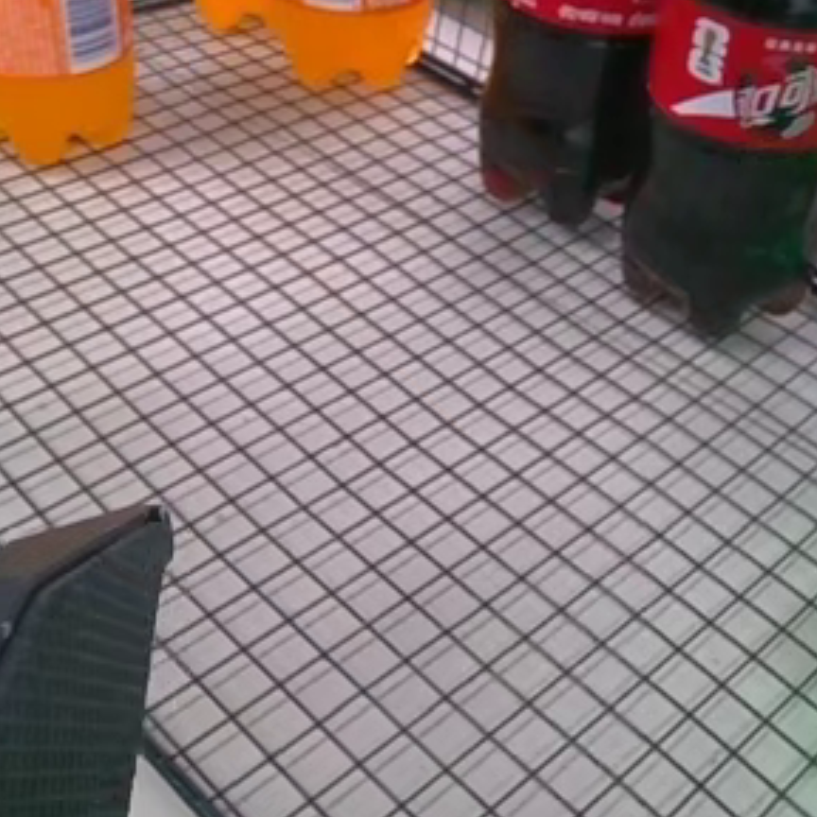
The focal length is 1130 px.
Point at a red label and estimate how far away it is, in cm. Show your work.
Position in the image: (741, 83)
Edges: (756, 148), (776, 28)
Span in the image = √((776 − 756)² + (148 − 28)²) = 122 px
Real span ≈ 3.0 cm
Depth = focal length × real span / span in the image = 1130 × 3.0 / 122 = 27.8 cm
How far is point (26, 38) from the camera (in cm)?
33.9
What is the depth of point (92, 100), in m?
0.36
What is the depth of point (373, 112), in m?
0.42
